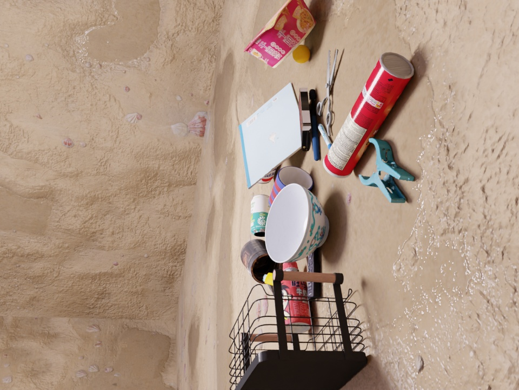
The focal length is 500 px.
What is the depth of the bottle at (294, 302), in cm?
95.8
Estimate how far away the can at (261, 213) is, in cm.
127.8
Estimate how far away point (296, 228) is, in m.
0.86
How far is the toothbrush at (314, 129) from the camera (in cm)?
101.2
